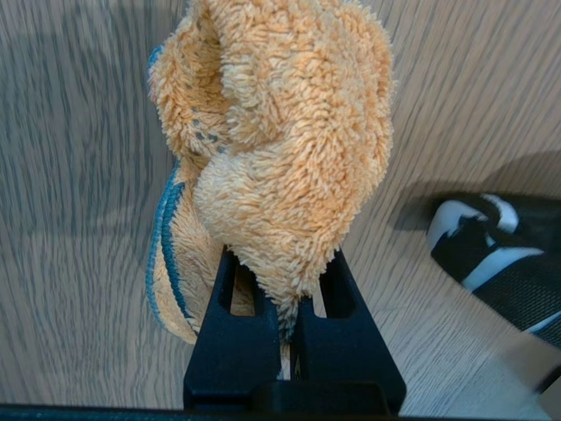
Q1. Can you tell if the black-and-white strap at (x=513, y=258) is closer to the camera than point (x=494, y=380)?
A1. Yes

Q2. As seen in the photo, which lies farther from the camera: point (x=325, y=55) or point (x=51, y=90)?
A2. point (x=51, y=90)

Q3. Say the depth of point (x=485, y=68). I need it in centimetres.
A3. 19.1

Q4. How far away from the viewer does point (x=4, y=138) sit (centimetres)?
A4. 14.3

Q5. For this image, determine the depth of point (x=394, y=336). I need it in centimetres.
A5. 30.0

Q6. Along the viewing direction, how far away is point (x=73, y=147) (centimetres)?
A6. 15.4

